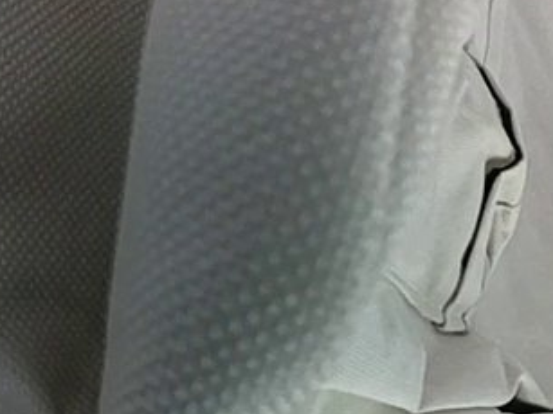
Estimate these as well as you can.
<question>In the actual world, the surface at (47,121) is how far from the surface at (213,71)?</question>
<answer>1.4 inches.</answer>
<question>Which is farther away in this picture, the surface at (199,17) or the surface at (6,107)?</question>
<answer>The surface at (6,107).</answer>
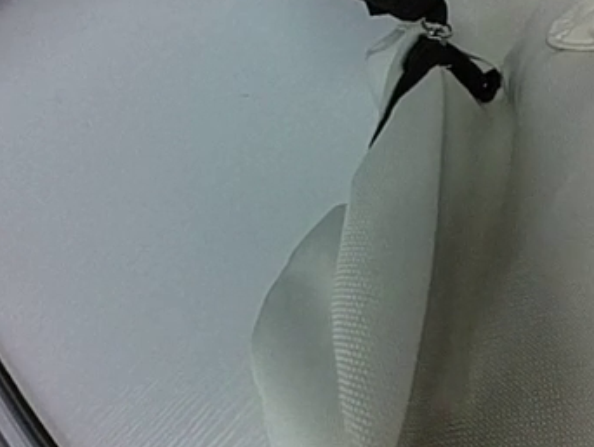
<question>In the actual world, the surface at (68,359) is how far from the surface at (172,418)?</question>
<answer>2.7 inches.</answer>
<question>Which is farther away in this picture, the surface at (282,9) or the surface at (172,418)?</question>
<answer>The surface at (282,9).</answer>
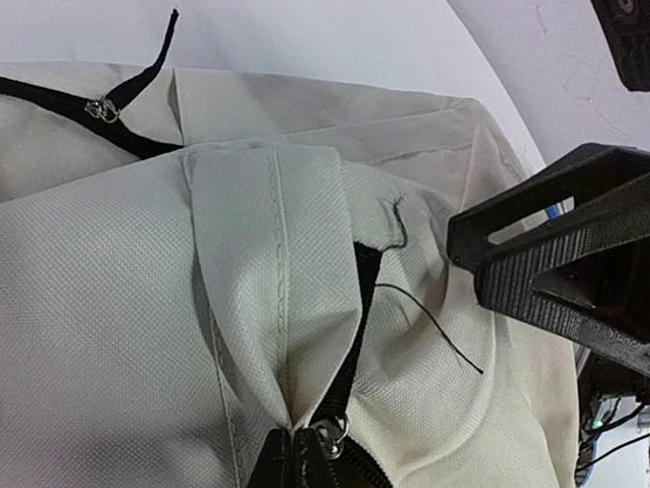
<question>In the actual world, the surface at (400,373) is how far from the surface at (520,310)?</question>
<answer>1.7 inches.</answer>
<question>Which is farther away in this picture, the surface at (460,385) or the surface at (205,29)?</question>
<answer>The surface at (205,29).</answer>
